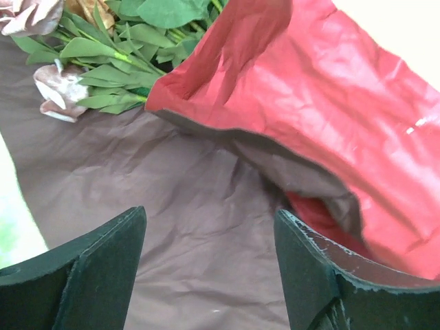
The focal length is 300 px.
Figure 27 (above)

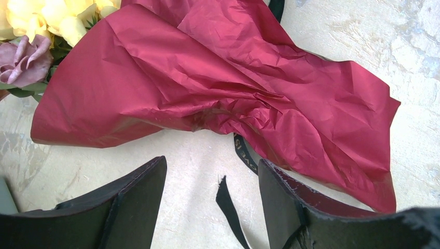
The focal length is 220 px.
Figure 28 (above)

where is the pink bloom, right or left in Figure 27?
left
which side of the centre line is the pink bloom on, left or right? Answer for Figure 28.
left
